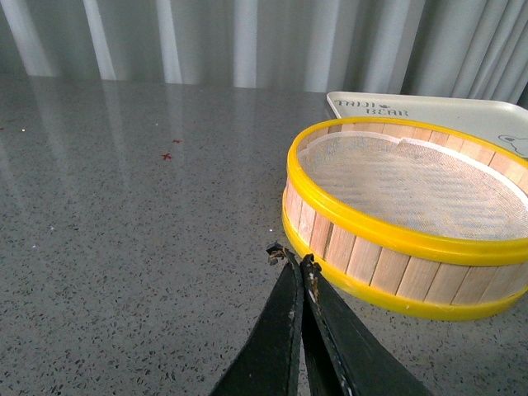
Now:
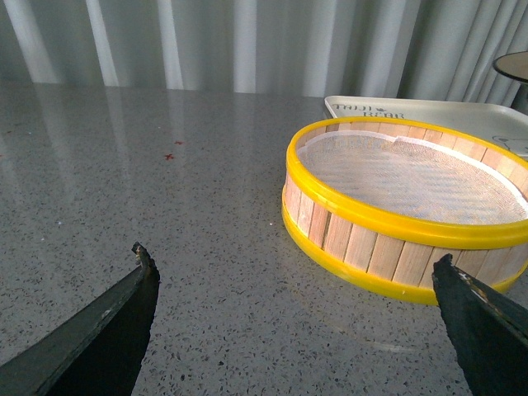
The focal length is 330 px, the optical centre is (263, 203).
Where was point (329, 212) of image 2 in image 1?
[331, 223]
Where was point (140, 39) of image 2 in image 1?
[138, 31]
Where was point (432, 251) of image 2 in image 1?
[439, 267]
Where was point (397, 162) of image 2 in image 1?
[401, 165]
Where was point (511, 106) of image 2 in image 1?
[518, 102]
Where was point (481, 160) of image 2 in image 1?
[488, 164]
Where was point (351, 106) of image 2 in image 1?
[354, 103]
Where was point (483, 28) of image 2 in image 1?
[492, 22]
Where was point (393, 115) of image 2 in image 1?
[397, 113]
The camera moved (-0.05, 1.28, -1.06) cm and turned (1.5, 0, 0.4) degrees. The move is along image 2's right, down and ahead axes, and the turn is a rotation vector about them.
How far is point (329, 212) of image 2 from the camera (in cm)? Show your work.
Same point in image 1: (331, 223)
Lens distortion: small
With the camera's turn undone = (331, 223) rotated by (-1.5, 0, -0.4) degrees = (331, 231)
Parallax in y = 231 − 212 = 19 px
Pixels from centre = 231 − 203 = 28 px
Depth = (focal length × move down − pixels from centre × move ahead) / parallax = (330 × 1.28 − 28 × (-1.06)) / 19 = (422.4 − (-29.68)) / 19 = 452.08 / 19 = 23.8 cm
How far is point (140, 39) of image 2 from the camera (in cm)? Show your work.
Same point in image 1: (138, 31)
Lens distortion: small
With the camera's turn undone = (138, 31) rotated by (-1.5, 0, -0.4) degrees = (138, 43)
Parallax in y = 43 − 39 = 4 px, too small to triangulate
Depth by eye ≈ 67.1 cm
